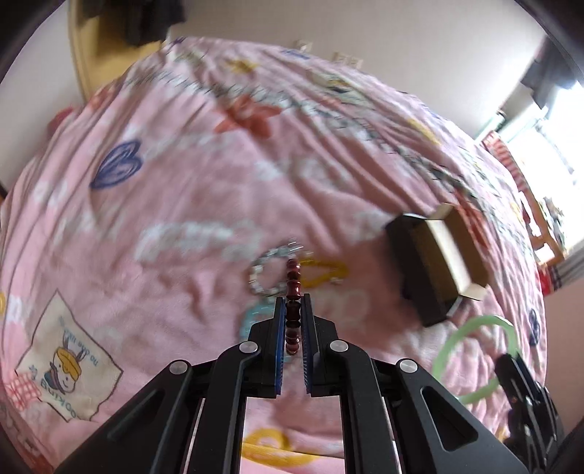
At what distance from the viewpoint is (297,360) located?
0.772ft

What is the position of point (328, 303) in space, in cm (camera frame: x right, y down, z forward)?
(4.6, 6.4, 26.7)

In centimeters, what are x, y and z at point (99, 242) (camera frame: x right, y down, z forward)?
(-26.2, -1.2, 22.6)

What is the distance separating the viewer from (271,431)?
0.196 metres

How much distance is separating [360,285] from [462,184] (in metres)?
0.423

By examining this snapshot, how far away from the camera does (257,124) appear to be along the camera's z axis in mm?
368

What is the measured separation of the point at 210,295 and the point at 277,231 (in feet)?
0.383

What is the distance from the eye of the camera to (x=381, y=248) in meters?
0.312

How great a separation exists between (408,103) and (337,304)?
0.754 meters

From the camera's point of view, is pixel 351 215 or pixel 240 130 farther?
pixel 240 130

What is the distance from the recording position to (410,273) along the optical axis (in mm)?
257

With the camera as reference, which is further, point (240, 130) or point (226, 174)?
point (240, 130)

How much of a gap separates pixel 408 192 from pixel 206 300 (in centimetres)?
36.6

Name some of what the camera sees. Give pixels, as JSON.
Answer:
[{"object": "dark red bead bracelet", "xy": [293, 288]}]

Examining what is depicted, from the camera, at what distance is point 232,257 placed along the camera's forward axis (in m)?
0.265

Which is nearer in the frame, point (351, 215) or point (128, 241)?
point (128, 241)

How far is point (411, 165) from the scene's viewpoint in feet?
1.373

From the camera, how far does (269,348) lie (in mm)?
75
